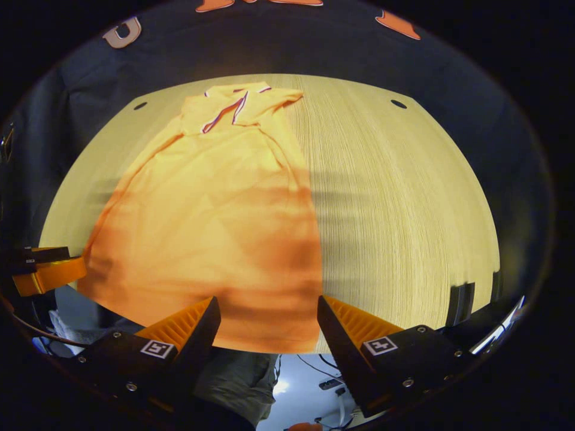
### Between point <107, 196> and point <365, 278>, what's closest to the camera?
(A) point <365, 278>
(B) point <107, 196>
A

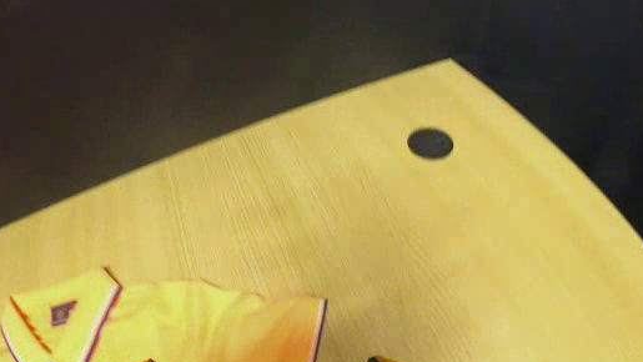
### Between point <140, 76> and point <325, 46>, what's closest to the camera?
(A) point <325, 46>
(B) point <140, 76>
B

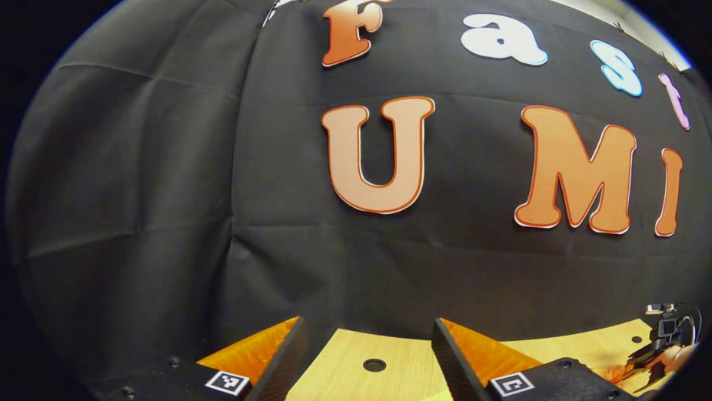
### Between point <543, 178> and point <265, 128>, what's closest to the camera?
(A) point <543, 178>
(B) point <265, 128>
A

